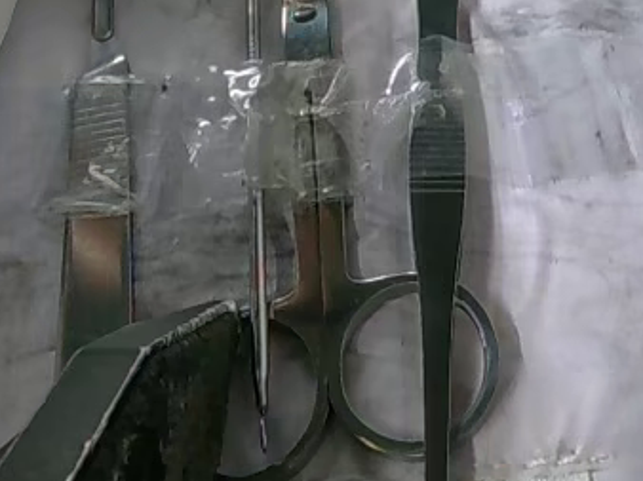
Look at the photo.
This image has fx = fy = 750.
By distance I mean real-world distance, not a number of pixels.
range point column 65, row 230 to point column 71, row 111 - 2.6 cm.
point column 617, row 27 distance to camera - 12.8 cm.
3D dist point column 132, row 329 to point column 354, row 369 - 3.2 cm.
